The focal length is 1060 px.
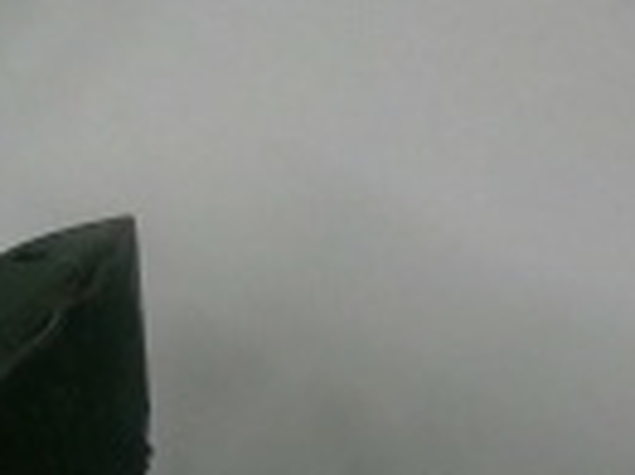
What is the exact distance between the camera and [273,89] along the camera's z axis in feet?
0.513

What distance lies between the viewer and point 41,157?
14.9 centimetres

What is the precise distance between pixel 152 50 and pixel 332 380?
0.063 metres

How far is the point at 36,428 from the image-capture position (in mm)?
76

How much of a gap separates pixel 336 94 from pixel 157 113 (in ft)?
0.085

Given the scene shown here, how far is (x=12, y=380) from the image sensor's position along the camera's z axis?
2.84 inches

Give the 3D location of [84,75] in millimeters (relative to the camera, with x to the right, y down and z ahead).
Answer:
(-33, -24, 159)

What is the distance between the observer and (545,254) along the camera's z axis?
0.138m

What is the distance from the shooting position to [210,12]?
16.6 cm

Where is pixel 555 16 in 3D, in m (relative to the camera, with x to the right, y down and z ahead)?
(0.038, -0.035, 0.165)

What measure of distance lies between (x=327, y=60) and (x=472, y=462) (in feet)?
0.223

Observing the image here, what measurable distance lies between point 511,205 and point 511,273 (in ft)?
0.037

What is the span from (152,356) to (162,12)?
0.061 meters

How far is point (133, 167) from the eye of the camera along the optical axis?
0.485ft

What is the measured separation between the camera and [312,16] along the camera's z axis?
0.544 ft

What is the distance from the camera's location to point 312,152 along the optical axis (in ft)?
0.489

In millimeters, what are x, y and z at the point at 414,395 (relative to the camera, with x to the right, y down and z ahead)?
(12, 19, 126)
